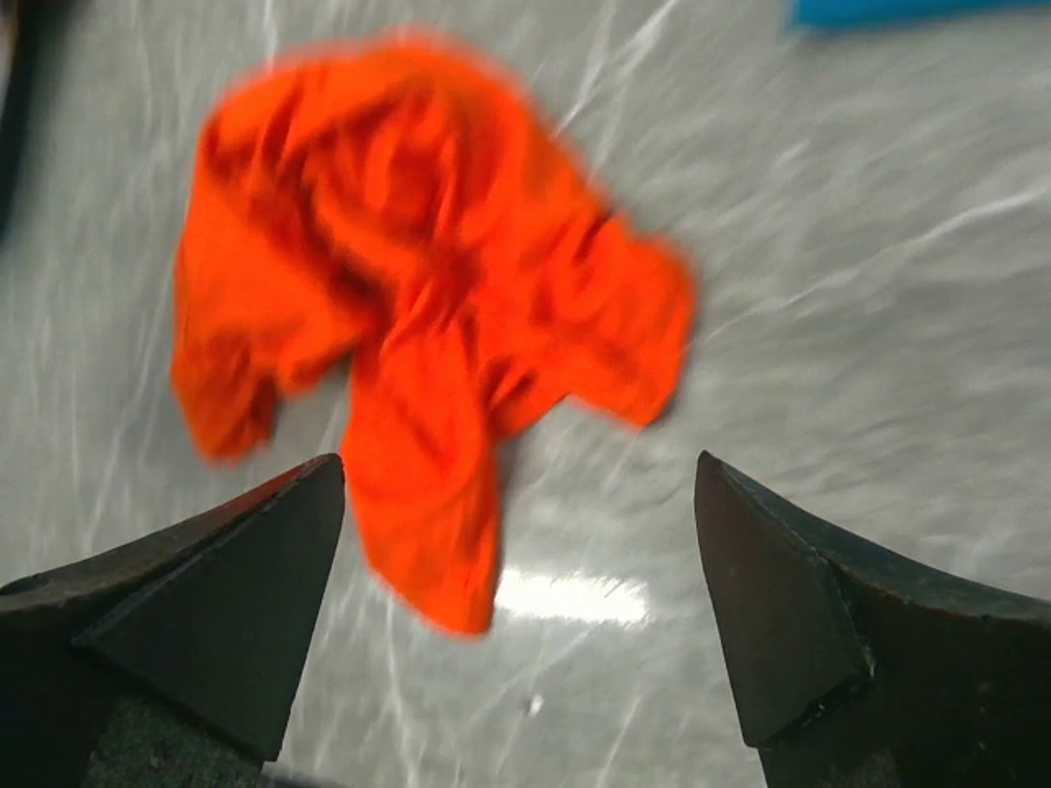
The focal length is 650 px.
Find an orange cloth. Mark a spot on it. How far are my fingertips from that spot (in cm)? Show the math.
Where the fingertips would meet: pixel (515, 471), depth ≈ 14.9 cm
Orange cloth: pixel (388, 212), depth ≈ 34.5 cm
Forward = object depth - fingertip depth = 34.5 - 14.9 = 19.6 cm
Right of the fingertips ≈ -7.5 cm
Down from the fingertips ≈ -11.4 cm
Straight-line distance = sqrt(forward^2 + right^2 + down^2) = sqrt(19.6^2 + (-7.5)^2 + (-11.4)^2) = 23.9 cm
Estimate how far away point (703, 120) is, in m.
0.33
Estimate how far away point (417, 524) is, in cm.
34.0
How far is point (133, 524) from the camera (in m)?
0.46
